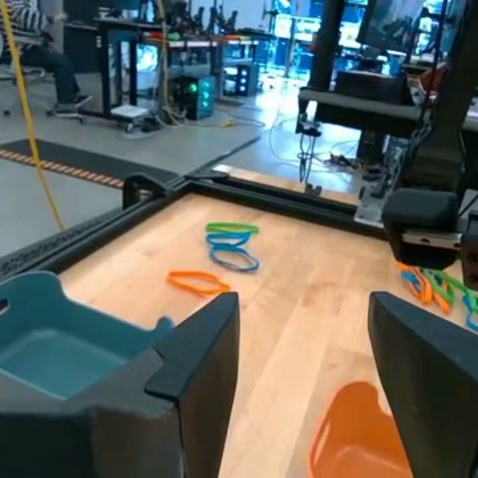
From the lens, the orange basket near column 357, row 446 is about 30.6 cm away.
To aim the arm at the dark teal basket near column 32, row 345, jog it 20.9 cm left and 15.0 cm down.
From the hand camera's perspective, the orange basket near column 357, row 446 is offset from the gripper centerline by 18.6 cm down.
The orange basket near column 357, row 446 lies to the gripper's right.
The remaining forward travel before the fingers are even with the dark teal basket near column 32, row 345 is 21.5 cm.
